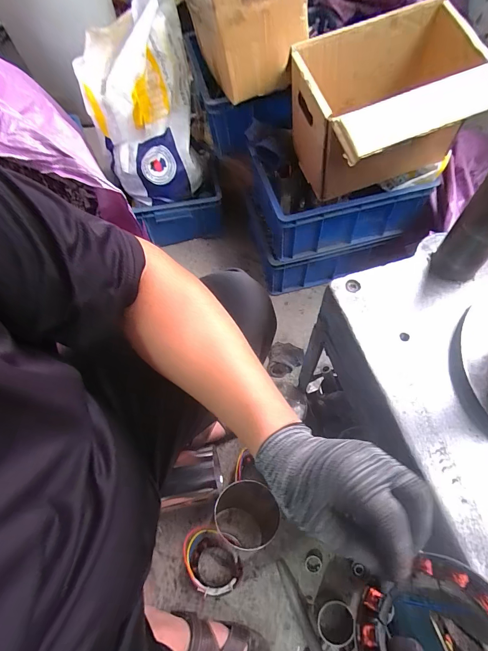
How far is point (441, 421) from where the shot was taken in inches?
14.59

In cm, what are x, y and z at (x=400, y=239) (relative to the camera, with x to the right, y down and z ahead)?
(43.0, -22.4, 91.5)

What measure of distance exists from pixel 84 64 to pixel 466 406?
945 millimetres

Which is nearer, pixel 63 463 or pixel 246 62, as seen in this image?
pixel 63 463

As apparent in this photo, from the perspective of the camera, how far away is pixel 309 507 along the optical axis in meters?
0.236

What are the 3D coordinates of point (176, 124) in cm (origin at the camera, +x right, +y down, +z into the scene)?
(-16.0, -48.2, 91.9)

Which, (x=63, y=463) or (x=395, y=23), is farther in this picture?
(x=395, y=23)

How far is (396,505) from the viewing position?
0.204 m

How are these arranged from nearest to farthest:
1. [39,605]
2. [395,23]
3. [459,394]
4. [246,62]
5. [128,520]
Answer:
[39,605]
[128,520]
[459,394]
[395,23]
[246,62]

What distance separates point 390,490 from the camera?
0.213 metres

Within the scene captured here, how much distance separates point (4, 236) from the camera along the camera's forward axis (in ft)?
0.819

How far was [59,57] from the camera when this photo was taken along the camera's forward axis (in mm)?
1257

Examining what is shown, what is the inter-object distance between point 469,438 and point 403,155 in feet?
2.066

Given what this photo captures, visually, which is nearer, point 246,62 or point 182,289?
point 182,289

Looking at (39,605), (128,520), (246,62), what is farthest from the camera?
(246,62)

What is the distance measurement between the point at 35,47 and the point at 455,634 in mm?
1845

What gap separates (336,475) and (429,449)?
20.2cm

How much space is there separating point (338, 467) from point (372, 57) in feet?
2.726

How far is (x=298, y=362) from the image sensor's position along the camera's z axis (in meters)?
0.871

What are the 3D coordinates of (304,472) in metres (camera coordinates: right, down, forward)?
(0.048, 0.119, 0.247)

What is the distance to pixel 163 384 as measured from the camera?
0.440 m

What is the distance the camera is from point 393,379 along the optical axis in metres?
0.398

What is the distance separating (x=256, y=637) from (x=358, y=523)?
61.0cm
